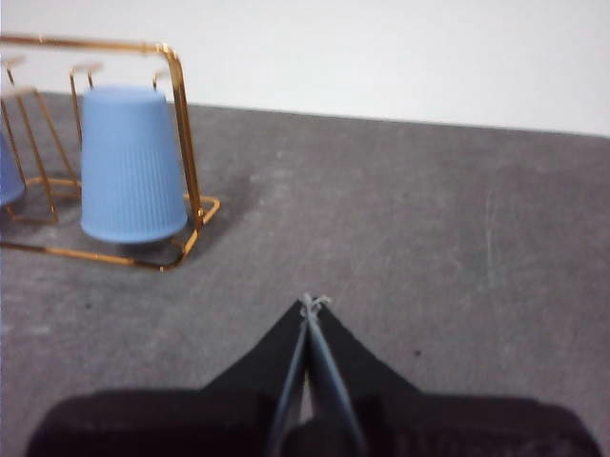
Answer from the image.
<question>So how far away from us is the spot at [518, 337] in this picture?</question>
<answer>Approx. 32.2 cm.</answer>
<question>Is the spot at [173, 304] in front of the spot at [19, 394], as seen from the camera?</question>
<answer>Nope.</answer>
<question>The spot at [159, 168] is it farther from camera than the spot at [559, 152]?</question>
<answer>Nope.</answer>
